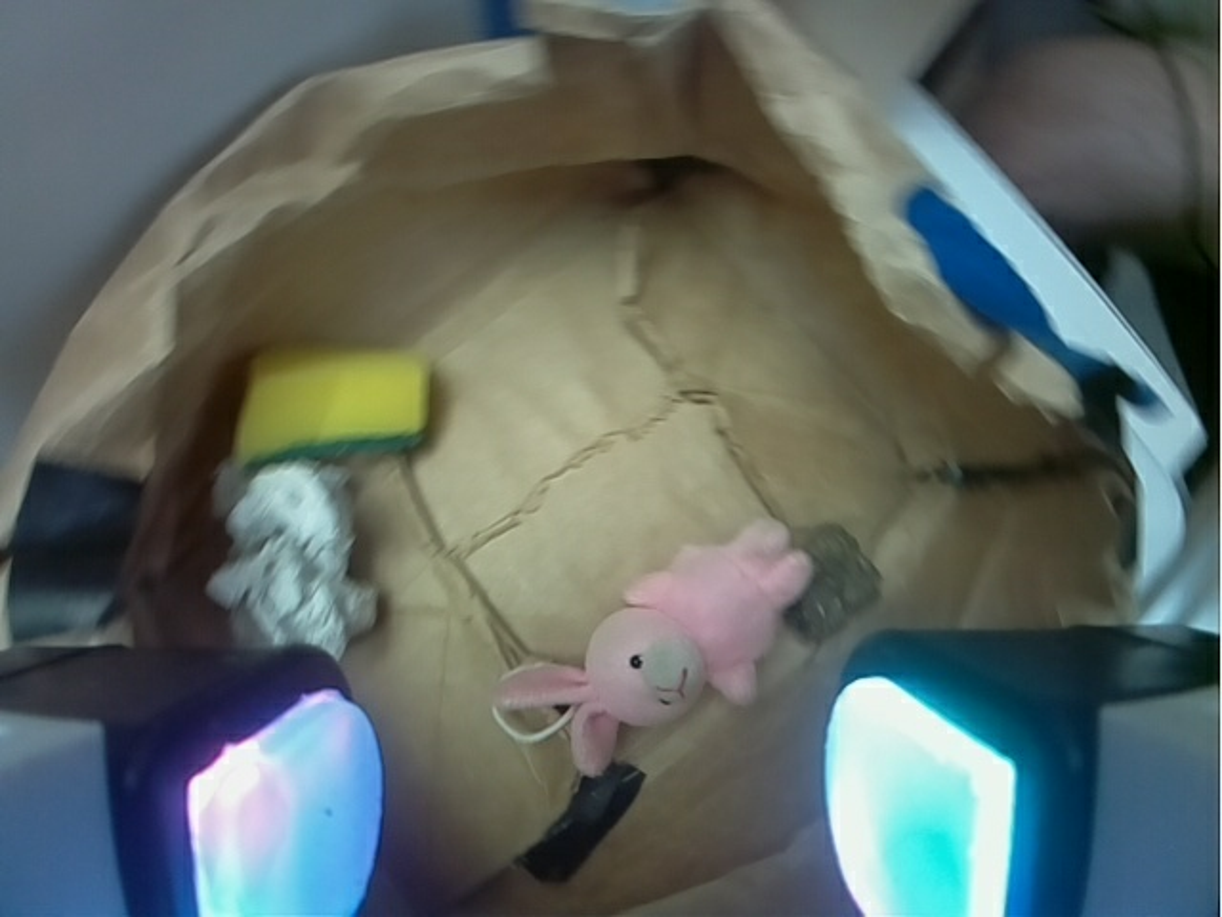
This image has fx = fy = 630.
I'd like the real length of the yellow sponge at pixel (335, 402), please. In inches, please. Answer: around 2.3 inches
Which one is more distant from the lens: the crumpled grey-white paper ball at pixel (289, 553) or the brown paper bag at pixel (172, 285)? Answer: Probably the crumpled grey-white paper ball.
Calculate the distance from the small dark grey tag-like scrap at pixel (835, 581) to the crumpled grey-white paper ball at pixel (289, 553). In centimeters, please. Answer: That's roughly 16.6 centimeters.
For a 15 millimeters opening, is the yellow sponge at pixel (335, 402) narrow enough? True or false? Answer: false
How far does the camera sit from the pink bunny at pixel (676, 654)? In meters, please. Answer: The pink bunny at pixel (676, 654) sits about 0.183 meters away.
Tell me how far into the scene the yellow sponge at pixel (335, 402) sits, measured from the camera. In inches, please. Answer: Maybe 7.6 inches.
